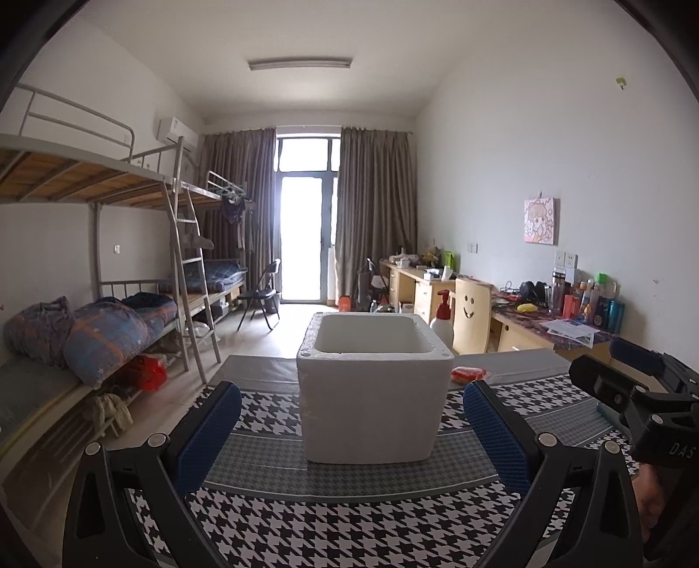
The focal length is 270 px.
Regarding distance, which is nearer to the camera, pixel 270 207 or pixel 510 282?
pixel 510 282

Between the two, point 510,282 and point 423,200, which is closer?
point 510,282

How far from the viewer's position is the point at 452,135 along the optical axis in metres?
2.36

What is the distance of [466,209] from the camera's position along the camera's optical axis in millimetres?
2309

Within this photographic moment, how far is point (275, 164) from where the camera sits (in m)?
3.42

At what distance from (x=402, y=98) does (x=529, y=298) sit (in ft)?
10.62

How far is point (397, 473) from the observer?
0.946 ft

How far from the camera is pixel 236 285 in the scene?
3.20m

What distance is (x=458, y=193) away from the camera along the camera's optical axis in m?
2.46

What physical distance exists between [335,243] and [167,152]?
270.9cm

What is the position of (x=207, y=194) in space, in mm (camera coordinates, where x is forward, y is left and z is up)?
(2097, 1341, 1027)

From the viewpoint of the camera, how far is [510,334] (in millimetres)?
998

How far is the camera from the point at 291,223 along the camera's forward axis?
12.385 ft

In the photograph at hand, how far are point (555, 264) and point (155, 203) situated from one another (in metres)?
3.43

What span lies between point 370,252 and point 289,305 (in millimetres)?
1424

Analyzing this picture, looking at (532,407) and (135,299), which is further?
(135,299)

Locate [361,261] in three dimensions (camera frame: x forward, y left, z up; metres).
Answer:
(3.809, -0.138, 0.606)
